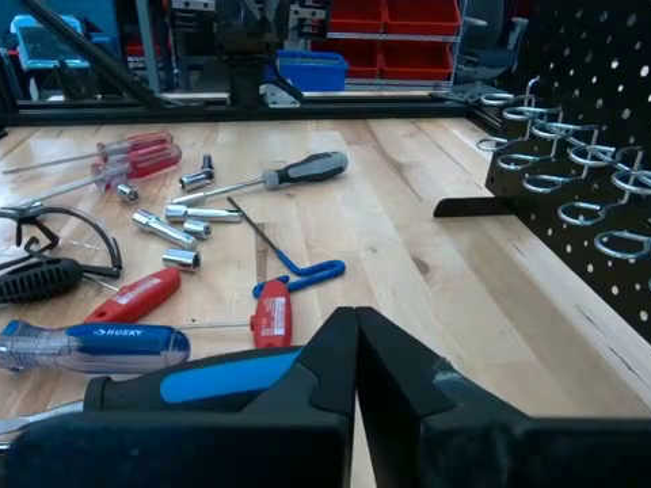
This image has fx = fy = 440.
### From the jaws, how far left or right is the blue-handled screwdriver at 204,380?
Left 66 mm

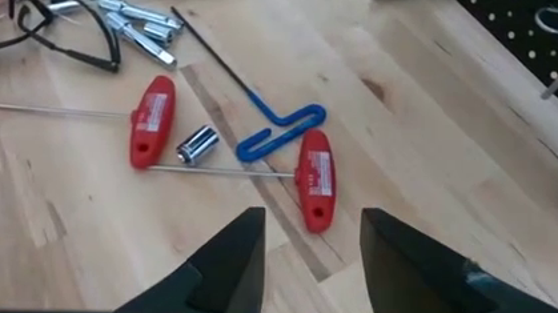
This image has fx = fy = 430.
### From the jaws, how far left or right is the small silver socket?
Left 61 mm

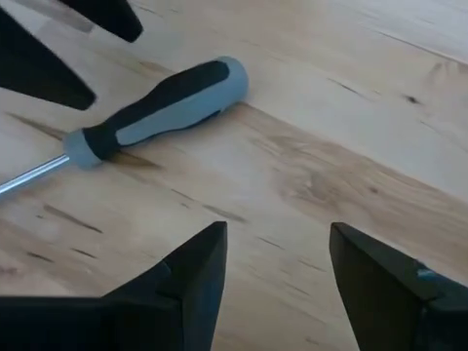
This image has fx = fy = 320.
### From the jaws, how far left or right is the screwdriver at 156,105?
Left 58 mm

